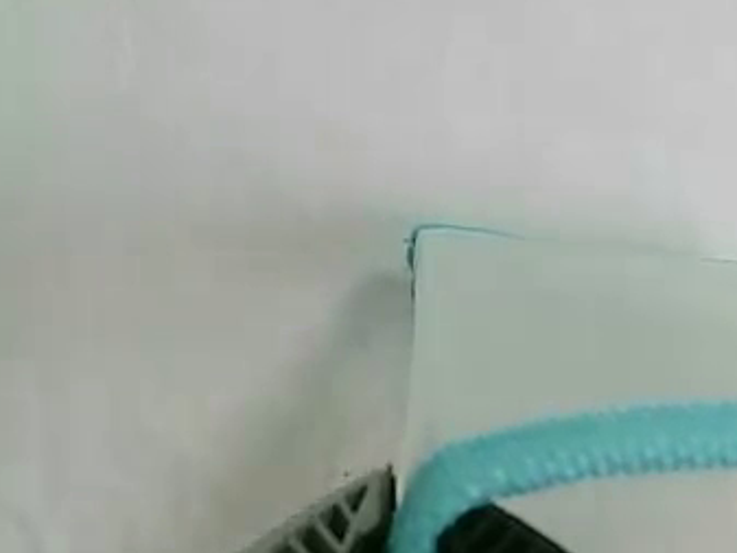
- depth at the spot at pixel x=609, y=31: 30 centimeters
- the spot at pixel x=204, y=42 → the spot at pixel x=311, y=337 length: 9 centimeters
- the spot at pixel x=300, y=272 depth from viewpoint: 30 centimeters
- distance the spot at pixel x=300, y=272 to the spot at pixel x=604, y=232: 9 centimeters
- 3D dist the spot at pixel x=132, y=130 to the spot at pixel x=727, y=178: 18 centimeters
